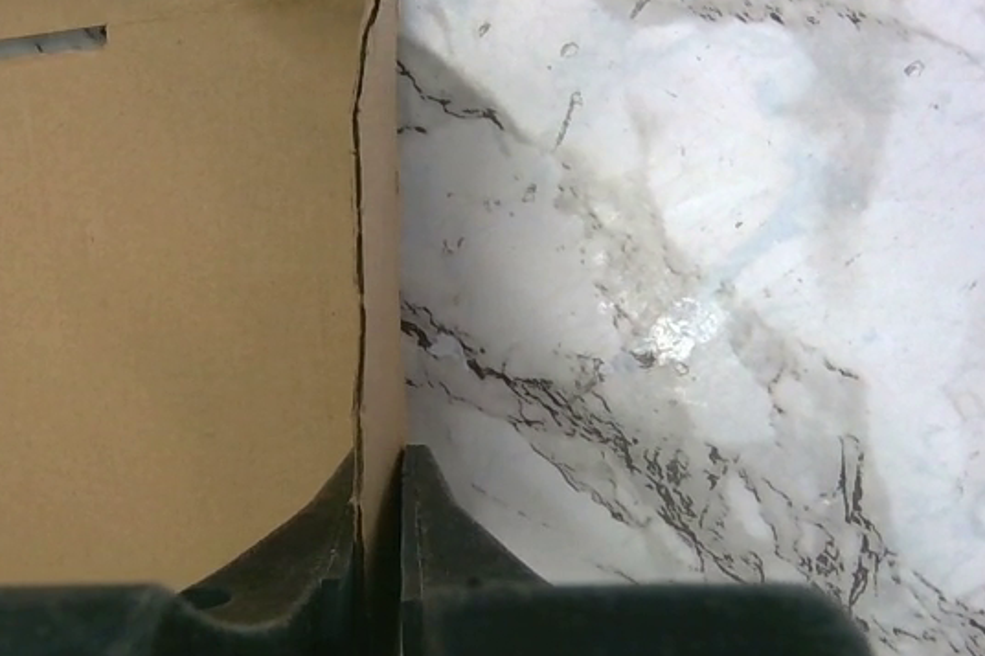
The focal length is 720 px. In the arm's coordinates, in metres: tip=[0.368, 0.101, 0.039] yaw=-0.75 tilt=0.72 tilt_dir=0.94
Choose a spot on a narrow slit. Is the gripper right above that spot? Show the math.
Narrow slit: pixel (78, 39)
Where the gripper would land: (408, 432)
Gap right in the image ≈ -0.071 m
Gap up in the image ≈ 0.091 m
Image right, in the arm's axes = (cos(yaw), sin(yaw)) = (cos(-0.75), sin(-0.75)) = (0.732, -0.682)
Image up, in the arm's axes = (-sin(yaw), cos(yaw)) = (0.682, 0.732)
Move = gap right × image right + gap up × image up = -0.071 × (0.732, -0.682) + 0.091 × (0.682, 0.732) = (0.010, 0.115) m
Goal = tip + move = (0.368, 0.101) + (0.010, 0.115) = (0.378, 0.216) m
Length of the move = √(0.010² + 0.115²) = 0.115 m
Lined up (within 0.02 m)? 0.115 ≥ 0.02, so no
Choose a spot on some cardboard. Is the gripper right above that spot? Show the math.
Cardboard: pixel (114, 256)
Where the gripper would land: (408, 432)
Gap right in the image ≈ -0.066 m
Gap up in the image ≈ 0.043 m
Image right, in the arm's axes = (cos(yaw), sin(yaw)) = (cos(-0.75), sin(-0.75)) = (0.732, -0.682)
Image up, in the arm's axes = (-sin(yaw), cos(yaw)) = (0.682, 0.732)
Move = gap right × image right + gap up × image up = -0.066 × (0.732, -0.682) + 0.043 × (0.682, 0.732) = (-0.019, 0.076) m
Goal = tip + move = (0.368, 0.101) + (-0.019, 0.076) = (0.349, 0.177) m
Length of the move = √((-0.019)² + 0.076²) = 0.078 m
Lined up (within 0.02 m)? 0.078 ≥ 0.02, so no
